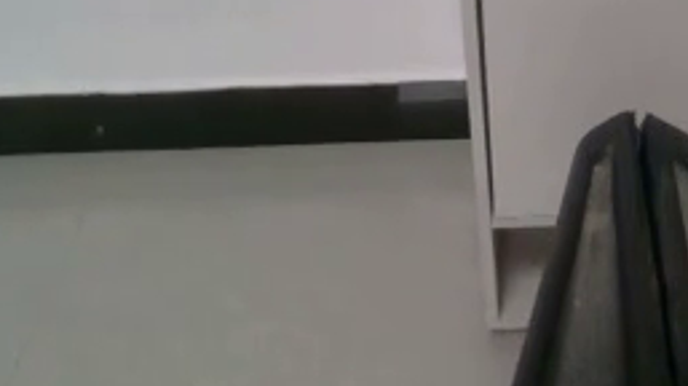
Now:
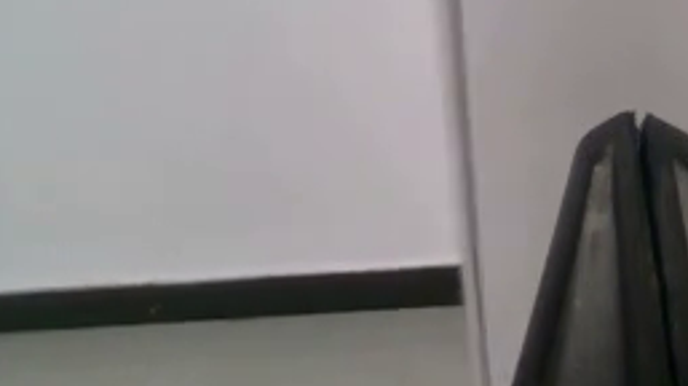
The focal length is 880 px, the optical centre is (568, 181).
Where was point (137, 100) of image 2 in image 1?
out of view
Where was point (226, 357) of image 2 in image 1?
[182, 187]
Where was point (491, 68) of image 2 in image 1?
out of view
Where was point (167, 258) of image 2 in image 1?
[112, 60]
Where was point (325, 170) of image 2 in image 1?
out of view
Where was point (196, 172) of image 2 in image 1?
out of view
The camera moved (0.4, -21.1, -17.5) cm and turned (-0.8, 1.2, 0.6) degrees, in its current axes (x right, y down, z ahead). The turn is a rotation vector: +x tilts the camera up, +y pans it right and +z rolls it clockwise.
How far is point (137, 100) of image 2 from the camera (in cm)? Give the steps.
Match in image 1: out of view, so can't triangulate
Estimated depth ~ 84.7 cm
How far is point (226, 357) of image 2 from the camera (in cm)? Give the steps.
Match in image 1: (182, 187)
Lens distortion: small
Without the rotation = (182, 187) rotated by (0.8, -1.2, -0.6) degrees = (160, 179)
Shift in y = 179 - 357 = -178 px
Pixels from centre = 179 - 181 = -2 px
Depth = (focal length * move down - pixels from centre * move ahead) / shift = (880 * (-21.1) - (-2) * (-17.5)) / (-178) = (-18568 - 35) / (-178) = -18603 / (-178) = 104.5 cm
